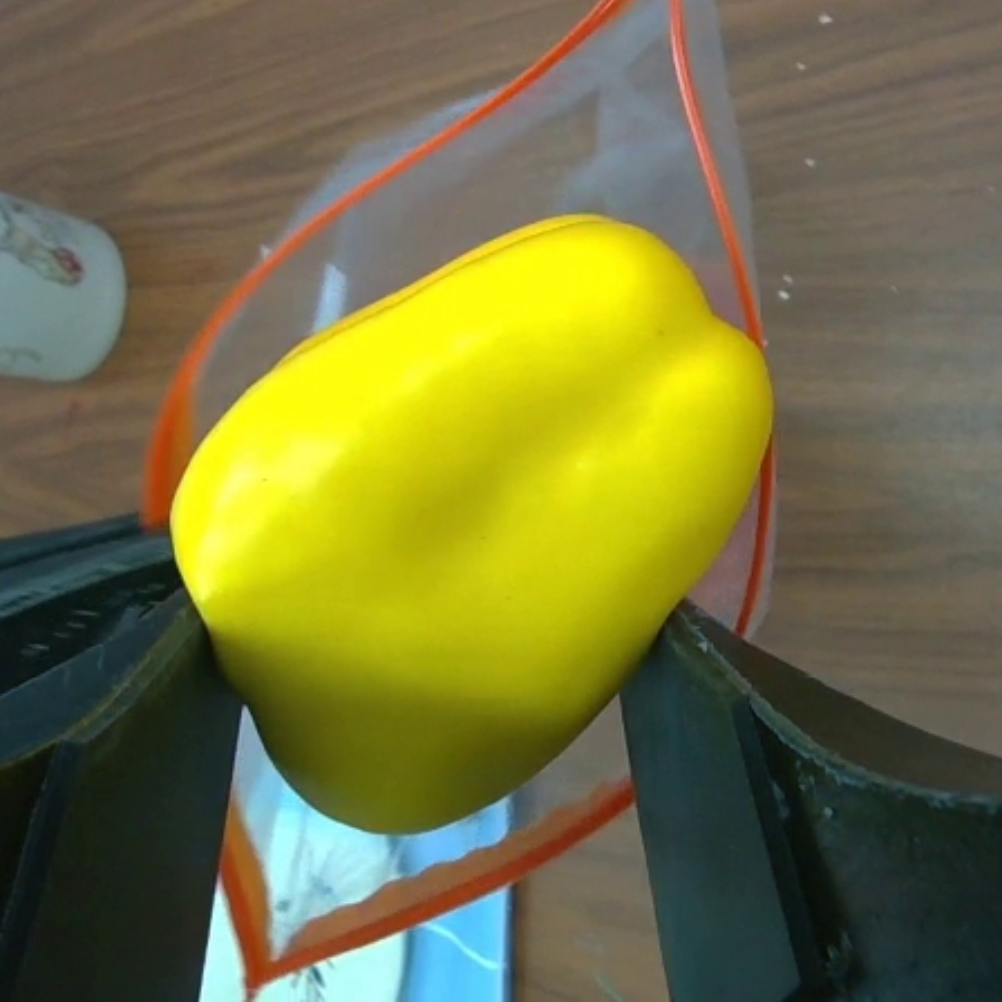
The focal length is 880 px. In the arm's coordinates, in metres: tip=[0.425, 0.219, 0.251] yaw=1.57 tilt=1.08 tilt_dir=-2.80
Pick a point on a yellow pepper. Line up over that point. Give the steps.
Yellow pepper: pixel (452, 515)
Where the gripper would land: (744, 578)
Offset right in the image ≈ 0.023 m (as if seen from straight overhead; perspective puts the point's pixel left of the landing spot)
Offset up in the image ≈ 0.010 m
Image right, in the arm's axes = (cos(yaw), sin(yaw)) = (cos(1.57), sin(1.57)) = (0.001, 1.000)
Image up, in the arm's axes = (-sin(yaw), cos(yaw)) = (-1.000, 0.001)
Move = offset right * image right + offset up * image up = 0.023 * (0.001, 1.000) + 0.010 * (-1.000, 0.001) = (-0.010, 0.023) m
Goal = tip + move = (0.425, 0.219) + (-0.010, 0.023) = (0.415, 0.242) m
Distance to move = sqrt((-0.010)^2 + 0.023^2) = 0.025 m
Already lined up (within 0.02 m)? 0.025 >= 0.02, so no
